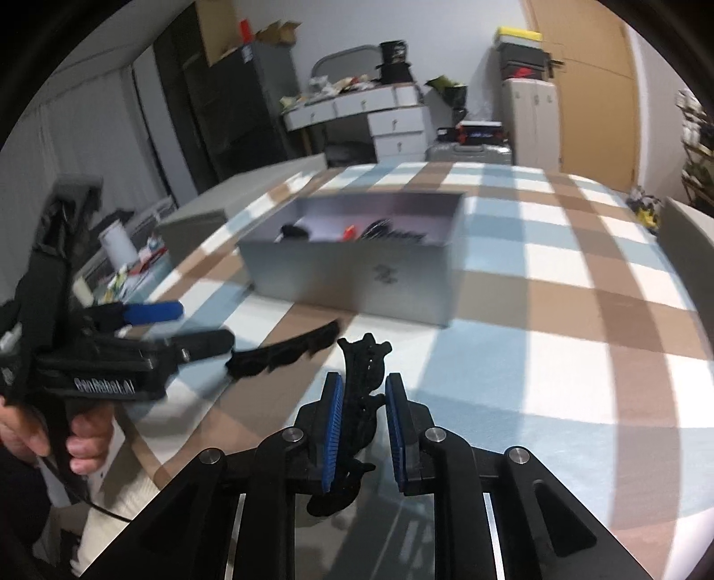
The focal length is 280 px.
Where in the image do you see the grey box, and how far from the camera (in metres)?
(357, 277), 0.185 metres

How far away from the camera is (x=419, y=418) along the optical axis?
0.088 metres

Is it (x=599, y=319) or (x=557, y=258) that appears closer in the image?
(x=599, y=319)

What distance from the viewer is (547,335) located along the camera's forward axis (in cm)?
15.6

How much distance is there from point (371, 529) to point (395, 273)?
14.4cm

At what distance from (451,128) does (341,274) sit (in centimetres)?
155.3

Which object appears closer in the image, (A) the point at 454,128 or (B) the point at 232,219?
(B) the point at 232,219

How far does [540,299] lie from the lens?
0.181 m

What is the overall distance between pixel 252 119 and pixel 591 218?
217.8 centimetres

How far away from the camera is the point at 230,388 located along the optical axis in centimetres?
17.8

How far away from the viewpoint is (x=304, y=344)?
18.5cm

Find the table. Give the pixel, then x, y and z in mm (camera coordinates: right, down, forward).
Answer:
(558, 286), at (160, -20, 187)

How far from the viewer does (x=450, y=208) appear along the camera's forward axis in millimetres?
215

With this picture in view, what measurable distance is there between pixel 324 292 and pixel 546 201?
0.339 m

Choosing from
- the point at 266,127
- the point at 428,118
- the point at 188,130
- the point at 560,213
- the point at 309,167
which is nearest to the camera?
the point at 560,213

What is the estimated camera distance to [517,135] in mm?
1132

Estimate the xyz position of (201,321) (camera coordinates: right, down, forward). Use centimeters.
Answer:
(-17.0, 1.2, 25.1)

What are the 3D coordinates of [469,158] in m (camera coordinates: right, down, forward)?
(0.537, -0.778, 1.190)

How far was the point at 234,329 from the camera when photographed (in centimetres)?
23.0
